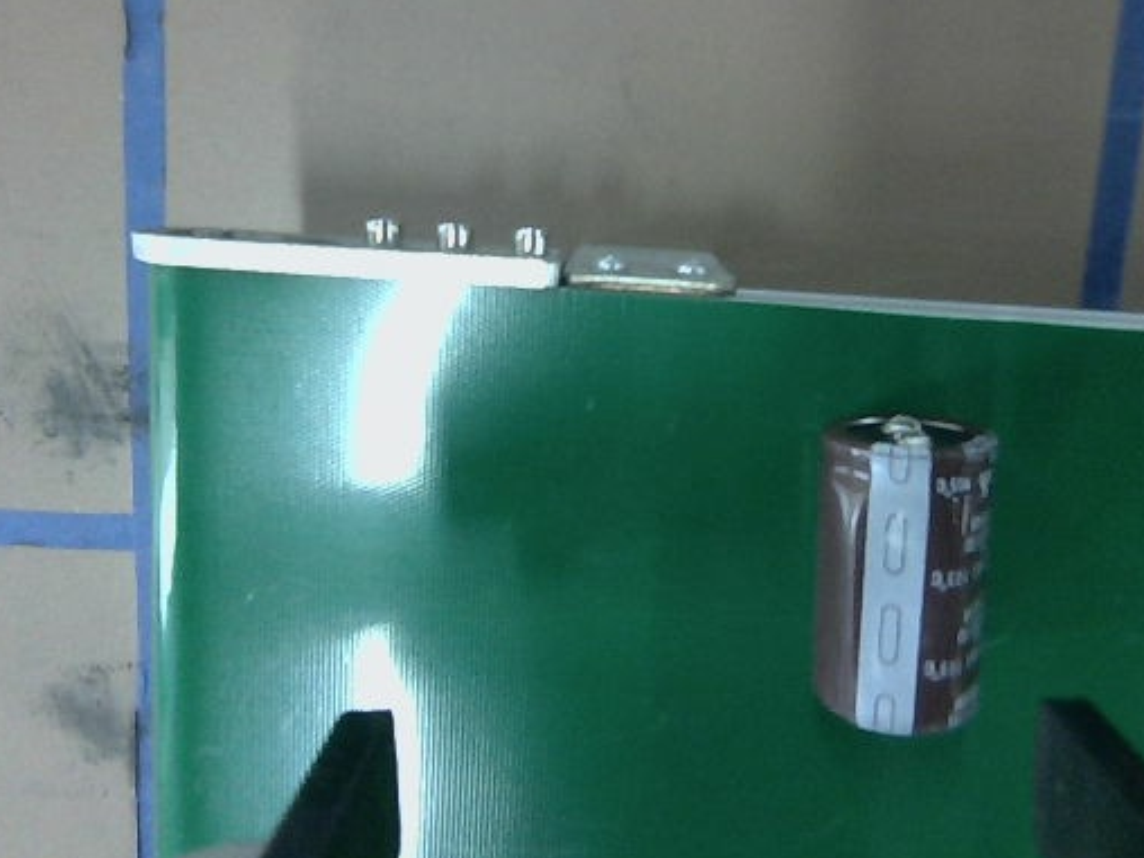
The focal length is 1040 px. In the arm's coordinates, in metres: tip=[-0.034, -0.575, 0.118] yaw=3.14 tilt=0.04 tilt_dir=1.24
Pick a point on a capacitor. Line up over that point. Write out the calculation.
Capacitor: pixel (906, 480)
Going straight down, the gripper lands at: (690, 606)
Gap right in the image ≈ 0.039 m
Gap up in the image ≈ 0.029 m
Image right, in the arm's axes = (cos(yaw), sin(yaw)) = (cos(3.14), sin(3.14)) = (-1.000, 0.002)
Image up, in the arm's axes = (-sin(yaw), cos(yaw)) = (-0.002, -1.000)
Move = gap right × image right + gap up × image up = 0.039 × (-1.000, 0.002) + 0.029 × (-0.002, -1.000) = (-0.039, -0.029) m
New position = tip + move = (-0.034, -0.575) + (-0.039, -0.029) = (-0.073, -0.604) m
Distance to move = √((-0.039)² + (-0.029)²) = 0.049 m
Already lined up (within 0.02 m)? 0.049 ≥ 0.02, so no
